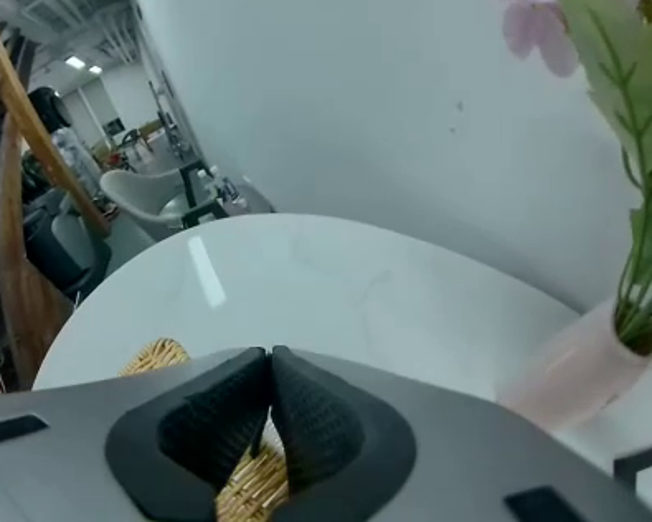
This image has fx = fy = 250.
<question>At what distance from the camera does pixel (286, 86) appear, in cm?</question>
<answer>43.7</answer>
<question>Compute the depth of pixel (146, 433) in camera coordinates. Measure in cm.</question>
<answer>4.3</answer>
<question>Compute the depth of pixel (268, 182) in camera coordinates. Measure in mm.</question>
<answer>895</answer>
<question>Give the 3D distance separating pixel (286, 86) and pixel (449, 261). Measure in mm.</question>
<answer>442</answer>
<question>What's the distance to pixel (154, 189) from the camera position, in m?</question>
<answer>0.882</answer>
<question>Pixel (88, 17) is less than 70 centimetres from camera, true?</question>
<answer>No</answer>
